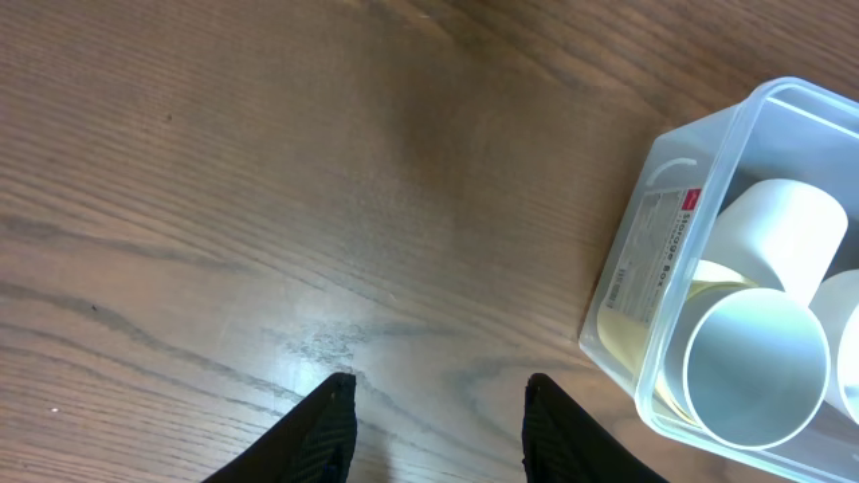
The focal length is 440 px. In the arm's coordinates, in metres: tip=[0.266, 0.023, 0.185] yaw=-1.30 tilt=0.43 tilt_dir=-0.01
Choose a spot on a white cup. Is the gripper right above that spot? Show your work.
White cup: pixel (746, 356)
Where the gripper would land: (392, 281)
Gap right in the picture ≈ 0.175 m
Gap up in the picture ≈ -0.026 m
Picture right, in the arm's axes = (cos(yaw), sin(yaw)) = (cos(-1.30), sin(-1.30)) = (0.267, -0.964)
Picture up, in the arm's axes = (-sin(yaw), cos(yaw)) = (0.964, 0.267)
Move = gap right · picture right + gap up · picture up = 0.175 · (0.267, -0.964) + (-0.026) · (0.964, 0.267) = (0.022, -0.176) m
Target = tip + move = (0.266, 0.023) + (0.022, -0.176) = (0.288, -0.153) m
Length of the move = √(0.022² + (-0.176)²) = 0.177 m
Lined up (within 0.02 m)? 0.177 ≥ 0.02, so no
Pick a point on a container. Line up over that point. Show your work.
Container: pixel (785, 134)
Where the gripper would land: (392, 281)
Gap right in the picture ≈ 0.209 m
Gap up in the picture ≈ 0.090 m
Picture right, in the arm's axes = (cos(yaw), sin(yaw)) = (cos(-1.30), sin(-1.30)) = (0.267, -0.964)
Picture up, in the arm's axes = (-sin(yaw), cos(yaw)) = (0.964, 0.267)
Move = gap right · picture right + gap up · picture up = 0.209 · (0.267, -0.964) + 0.090 · (0.964, 0.267) = (0.143, -0.177) m
Target = tip + move = (0.266, 0.023) + (0.143, -0.177) = (0.409, -0.154) m
Length of the move = √(0.143² + (-0.177)²) = 0.228 m
Lined up already (within 0.02 m)? 0.228 ≥ 0.02, so no
